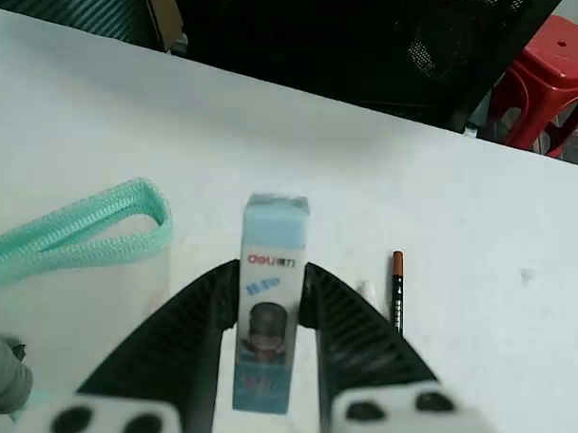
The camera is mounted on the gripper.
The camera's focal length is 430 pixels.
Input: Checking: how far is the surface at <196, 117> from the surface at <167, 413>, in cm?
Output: 41 cm
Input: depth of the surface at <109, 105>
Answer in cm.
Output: 46 cm
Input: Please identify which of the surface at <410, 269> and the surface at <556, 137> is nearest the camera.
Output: the surface at <410, 269>
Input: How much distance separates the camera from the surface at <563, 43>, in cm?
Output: 127 cm
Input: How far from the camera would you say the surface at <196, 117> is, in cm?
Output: 46 cm
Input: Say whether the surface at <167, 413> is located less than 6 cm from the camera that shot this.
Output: no
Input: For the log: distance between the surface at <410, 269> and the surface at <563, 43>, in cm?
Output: 125 cm
